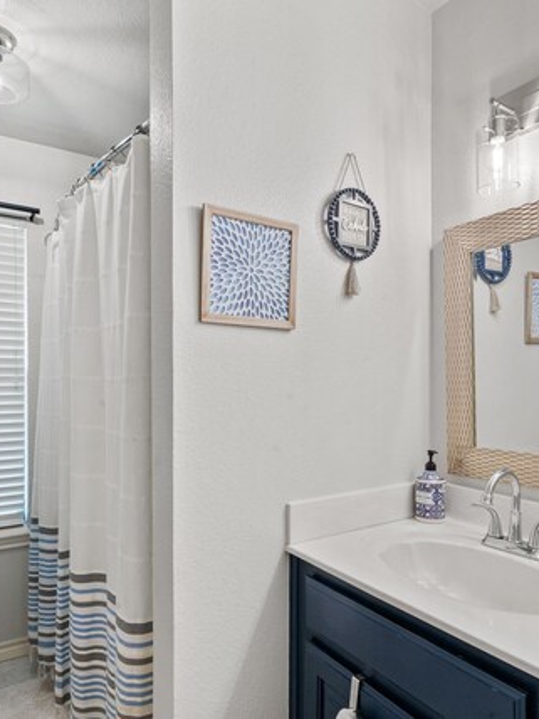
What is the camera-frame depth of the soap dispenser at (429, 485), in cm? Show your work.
Edges: (429, 449), (429, 521)
Real size across the view ≈ 22.3 cm
Apparent size = 521 - 449 = 72 px
Focal length ≈ 510 px
Depth = focal length * real size / apparent size = 510 * 22.3 / 72 = 158.0 cm
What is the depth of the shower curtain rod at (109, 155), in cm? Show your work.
Edges: (66, 195), (150, 125)
Real size across the view ≈ 35.8 cm
Apparent size = sqrt((150 - 66)^2 + (195 - 125)^2) = 109 px
Depth = focal length * real size / apparent size = 510 * 35.8 / 109 = 167.5 cm
